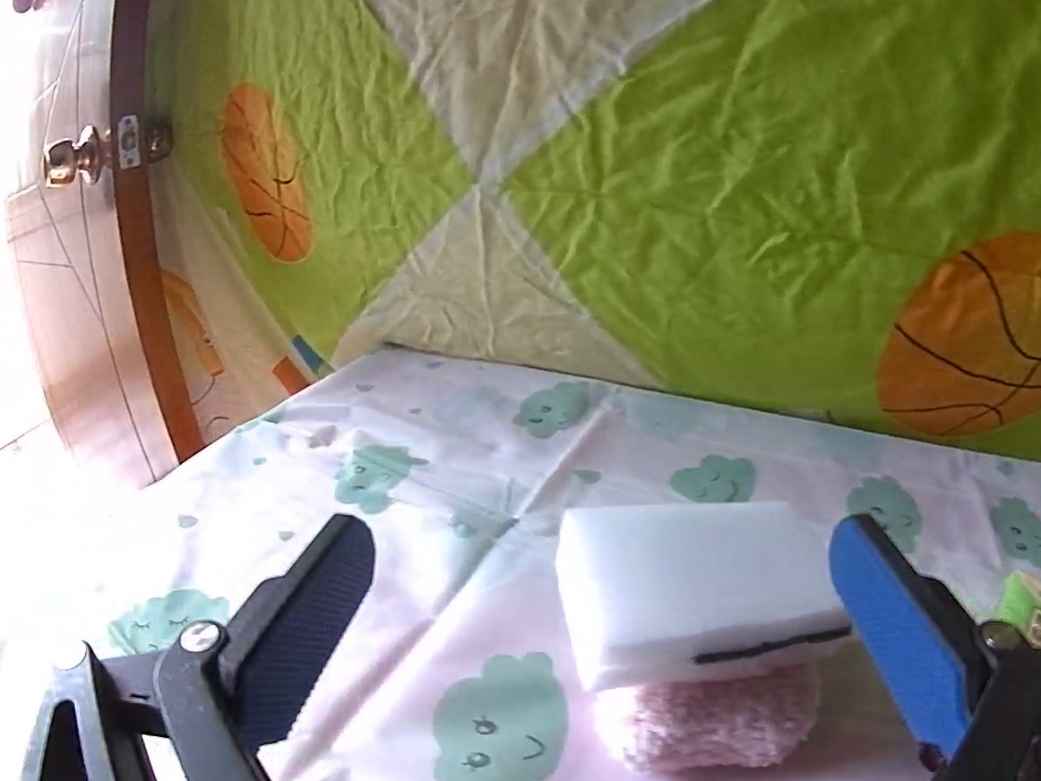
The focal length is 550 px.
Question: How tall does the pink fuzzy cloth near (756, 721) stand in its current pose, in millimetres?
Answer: 31 mm

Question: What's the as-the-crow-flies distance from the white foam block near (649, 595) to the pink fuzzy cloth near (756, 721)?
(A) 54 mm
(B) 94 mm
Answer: A

